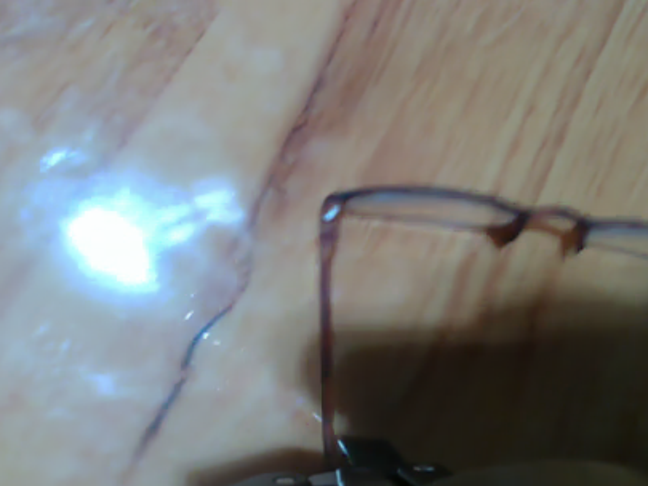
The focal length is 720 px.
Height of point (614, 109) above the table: 0.000 m
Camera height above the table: 0.225 m
